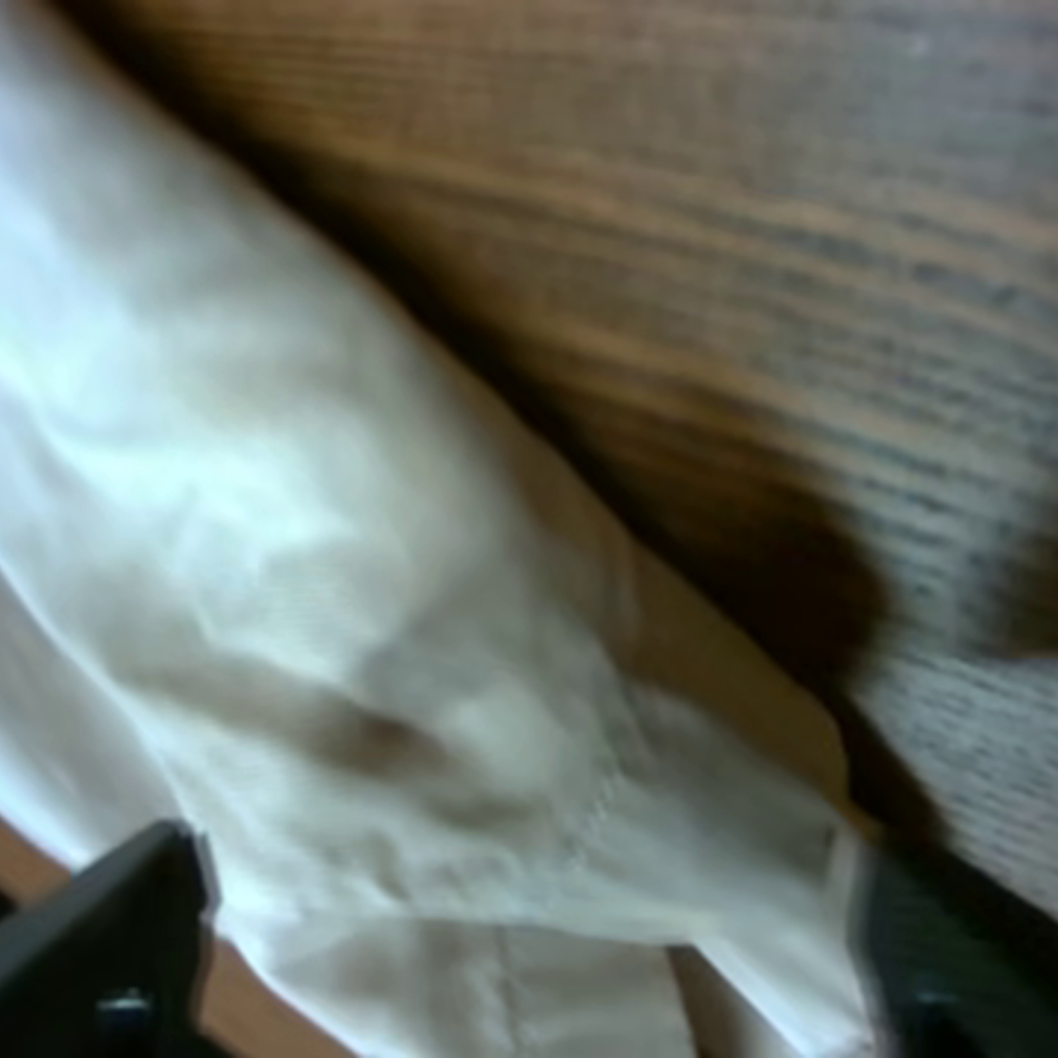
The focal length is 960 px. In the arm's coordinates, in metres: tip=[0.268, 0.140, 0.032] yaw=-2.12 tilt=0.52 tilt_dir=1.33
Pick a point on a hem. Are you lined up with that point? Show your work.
Hem: pixel (527, 889)
Spot straight below the gripper: (601, 768)
Gap right in the picture ≈ -0.007 m
Gap up in the picture ≈ -0.019 m
Picture right, in the arm's axes = (cos(yaw), sin(yaw)) = (cos(-2.12), sin(-2.12)) = (-0.522, -0.853)
Picture up, in the arm's axes = (-sin(yaw), cos(yaw)) = (0.853, -0.522)
Move = gap right × picture right + gap up × picture up = -0.007 × (-0.522, -0.853) + (-0.019) × (0.853, -0.522) = (-0.013, 0.016) m
Goal = tip + move = (0.268, 0.140) + (-0.013, 0.016) = (0.255, 0.156) m
Length of the move = √((-0.013)² + 0.016²) = 0.021 m
Lined up (within 0.02 m)? 0.021 ≥ 0.02, so no
